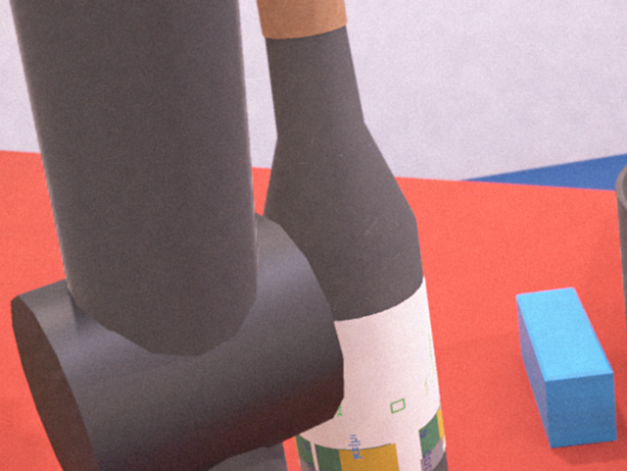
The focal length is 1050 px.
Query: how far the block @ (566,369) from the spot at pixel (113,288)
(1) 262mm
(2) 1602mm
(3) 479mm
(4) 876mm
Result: (1) 262mm
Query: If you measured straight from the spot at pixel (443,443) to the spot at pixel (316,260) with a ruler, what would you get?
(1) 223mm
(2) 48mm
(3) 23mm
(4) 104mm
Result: (4) 104mm
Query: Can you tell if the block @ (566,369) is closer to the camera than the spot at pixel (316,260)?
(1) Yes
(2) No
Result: (2) No
